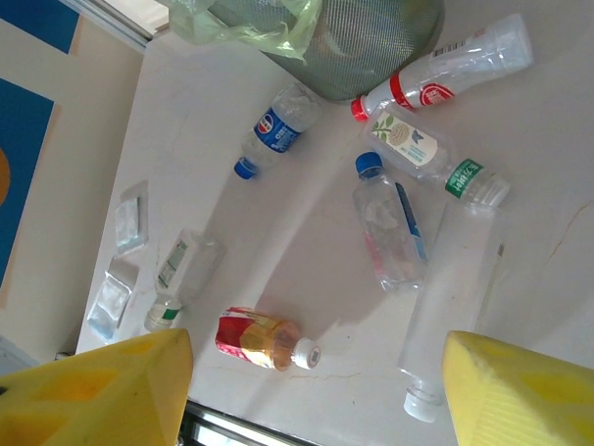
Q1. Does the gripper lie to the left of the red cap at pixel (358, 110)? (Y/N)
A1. Y.

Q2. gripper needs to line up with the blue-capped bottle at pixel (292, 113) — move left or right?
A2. Left.

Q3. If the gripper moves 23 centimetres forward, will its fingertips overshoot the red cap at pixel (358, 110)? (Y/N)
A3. N.

